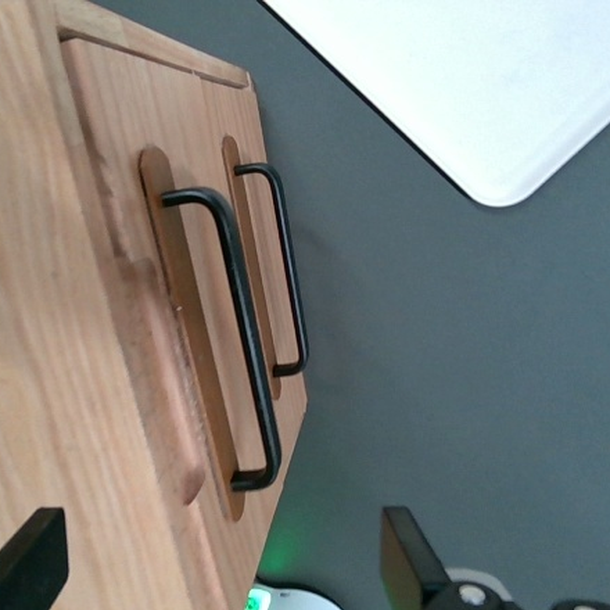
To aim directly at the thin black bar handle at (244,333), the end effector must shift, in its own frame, up.
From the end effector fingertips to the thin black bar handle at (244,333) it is 12.5 cm.
